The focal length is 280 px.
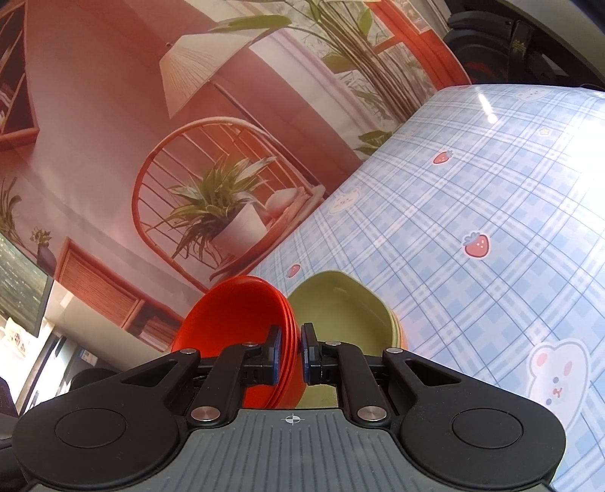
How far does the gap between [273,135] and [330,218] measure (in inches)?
10.59

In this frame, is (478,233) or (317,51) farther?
(317,51)

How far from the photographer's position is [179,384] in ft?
0.230

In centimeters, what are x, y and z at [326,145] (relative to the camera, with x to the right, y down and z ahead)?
(8.6, -27.2, 60.7)

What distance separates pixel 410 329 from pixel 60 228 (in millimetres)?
839

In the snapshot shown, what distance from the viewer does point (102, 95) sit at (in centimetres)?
45.2

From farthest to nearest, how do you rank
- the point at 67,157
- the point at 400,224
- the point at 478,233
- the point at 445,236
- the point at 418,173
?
the point at 67,157 → the point at 418,173 → the point at 400,224 → the point at 445,236 → the point at 478,233

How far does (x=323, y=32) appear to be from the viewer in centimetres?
45.6

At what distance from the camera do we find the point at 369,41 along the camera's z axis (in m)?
0.469

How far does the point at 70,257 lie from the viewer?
637 millimetres

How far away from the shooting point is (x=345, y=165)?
638 mm

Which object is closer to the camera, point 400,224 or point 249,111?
point 400,224

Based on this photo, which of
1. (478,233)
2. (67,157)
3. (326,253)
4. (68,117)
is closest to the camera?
(478,233)

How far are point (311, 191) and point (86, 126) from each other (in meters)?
0.578

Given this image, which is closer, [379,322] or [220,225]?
[379,322]

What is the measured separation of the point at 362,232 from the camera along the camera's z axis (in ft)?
1.171

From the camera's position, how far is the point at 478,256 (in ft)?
0.665

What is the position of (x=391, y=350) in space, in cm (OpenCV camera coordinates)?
(3.5, 2.9, 9.0)

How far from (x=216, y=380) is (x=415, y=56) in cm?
73.3

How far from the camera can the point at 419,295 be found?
23.3 cm

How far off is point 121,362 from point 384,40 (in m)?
1.793

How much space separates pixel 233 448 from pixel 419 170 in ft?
1.237

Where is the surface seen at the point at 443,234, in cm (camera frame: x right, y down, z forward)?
(15.2, -2.9, 24.9)
